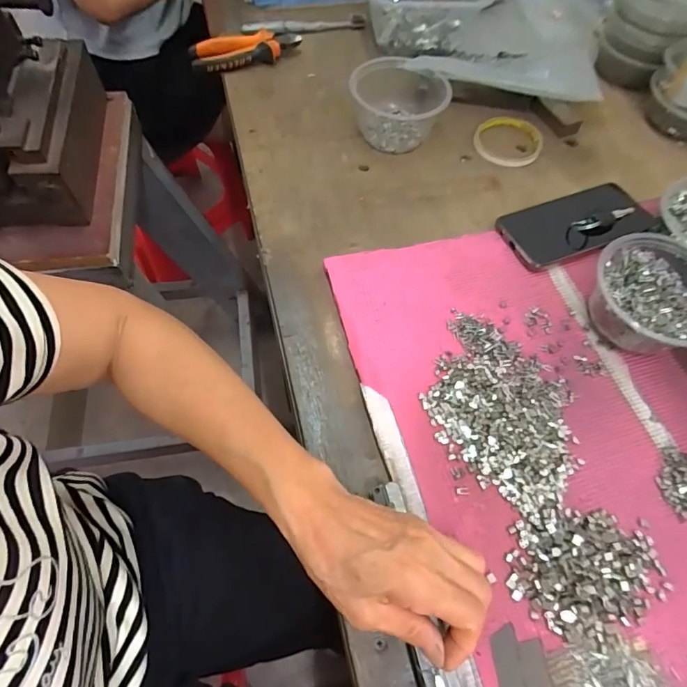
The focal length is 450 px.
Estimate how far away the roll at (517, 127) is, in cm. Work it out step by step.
Edges: (472, 142), (543, 142)
Real size parallel to the image plane ≈ 8.9 cm
Size in pixels = 543 - 472 = 71 px
Depth = focal length × real size / size in pixels = 450 × 8.9 / 71 = 56.4 cm
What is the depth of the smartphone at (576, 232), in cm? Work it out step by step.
Edges: (510, 246), (640, 205)
Real size parallel to the image plane ≈ 14.6 cm
Size in pixels = √((640 - 510)² + (246 - 205)²) = 136 px
Depth = focal length × real size / size in pixels = 450 × 14.6 / 136 = 48.3 cm
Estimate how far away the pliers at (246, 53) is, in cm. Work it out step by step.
Edges: (191, 57), (302, 41)
Real size parallel to the image plane ≈ 15.4 cm
Size in pixels = √((302 - 191)² + (57 - 41)²) = 112 px
Depth = focal length × real size / size in pixels = 450 × 15.4 / 112 = 61.9 cm
